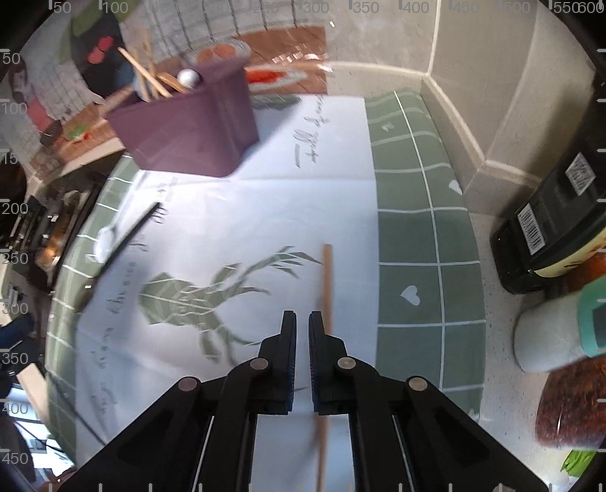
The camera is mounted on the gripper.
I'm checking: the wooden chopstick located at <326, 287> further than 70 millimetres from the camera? yes
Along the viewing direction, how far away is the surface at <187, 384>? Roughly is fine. 62 millimetres from the camera.
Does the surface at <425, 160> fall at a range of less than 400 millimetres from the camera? yes
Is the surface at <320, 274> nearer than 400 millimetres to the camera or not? yes
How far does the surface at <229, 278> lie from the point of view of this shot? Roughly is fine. I'd say 177 millimetres.
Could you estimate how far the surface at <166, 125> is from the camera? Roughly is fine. The surface at <166, 125> sits about 170 millimetres away.
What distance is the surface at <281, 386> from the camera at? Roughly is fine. Maybe 69 millimetres.
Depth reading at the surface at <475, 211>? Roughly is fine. Somewhere near 177 millimetres.
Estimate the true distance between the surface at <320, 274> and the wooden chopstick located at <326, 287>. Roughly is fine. 11 millimetres
